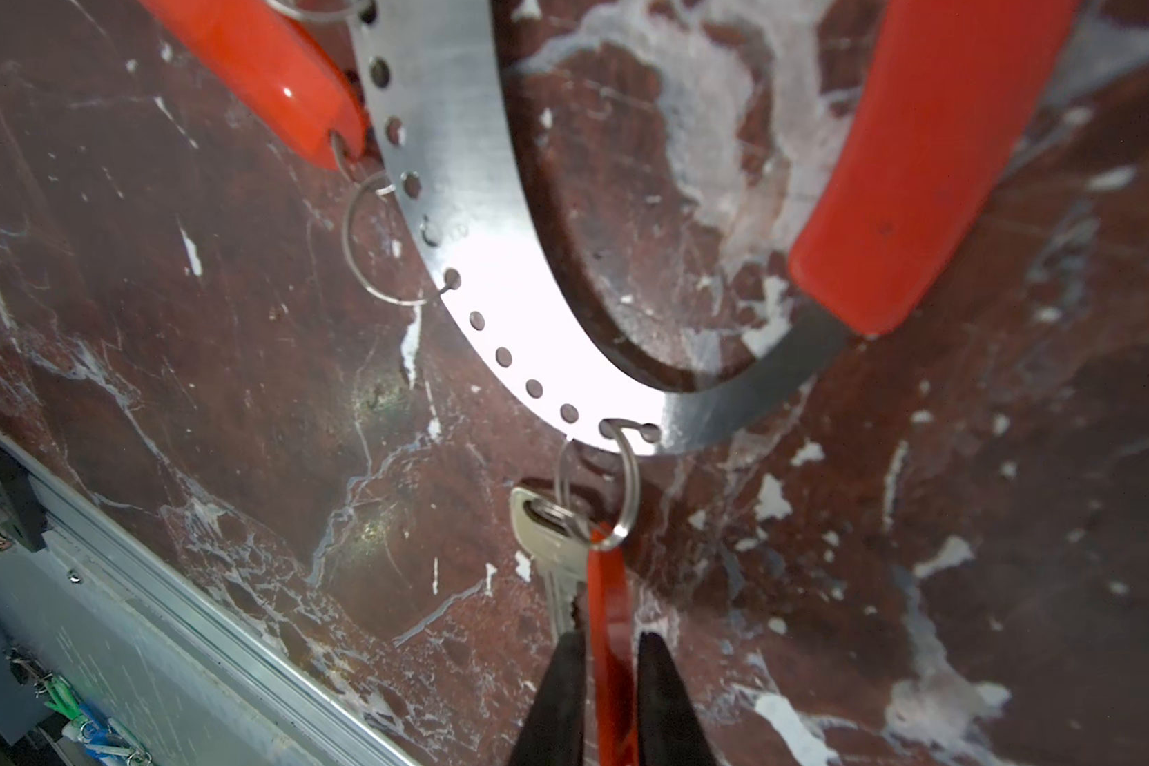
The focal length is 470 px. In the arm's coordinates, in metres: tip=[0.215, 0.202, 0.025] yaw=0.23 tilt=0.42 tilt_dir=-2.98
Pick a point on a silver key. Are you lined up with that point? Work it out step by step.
Silver key: pixel (560, 554)
Spot straight below the gripper: (631, 585)
Offset right in the image ≈ -0.016 m
Offset up in the image ≈ 0.007 m
Image right, in the arm's axes = (cos(yaw), sin(yaw)) = (cos(0.23), sin(0.23)) = (0.974, 0.228)
Image up, in the arm's axes = (-sin(yaw), cos(yaw)) = (-0.228, 0.974)
Move = offset right × image right + offset up × image up = -0.016 × (0.974, 0.228) + 0.007 × (-0.228, 0.974) = (-0.017, 0.003) m
New position = tip + move = (0.215, 0.202) + (-0.017, 0.003) = (0.198, 0.205) m
Distance to move = √((-0.017)² + 0.003²) = 0.017 m
Lined up (within 0.02 m)? 0.017 < 0.02, so yes
